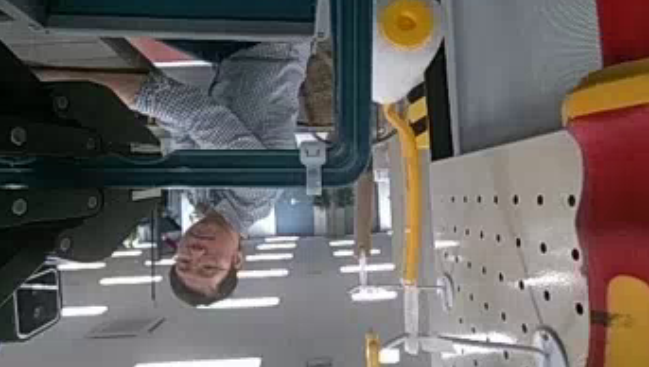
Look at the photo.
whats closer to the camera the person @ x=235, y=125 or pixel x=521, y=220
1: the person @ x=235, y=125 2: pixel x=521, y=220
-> 2
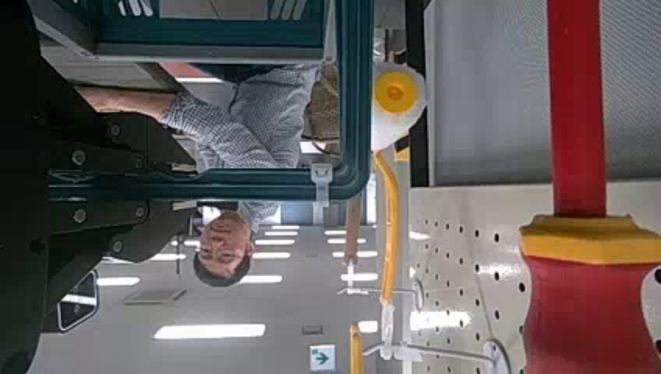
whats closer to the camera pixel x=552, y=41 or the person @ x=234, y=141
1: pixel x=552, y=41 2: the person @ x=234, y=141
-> 1
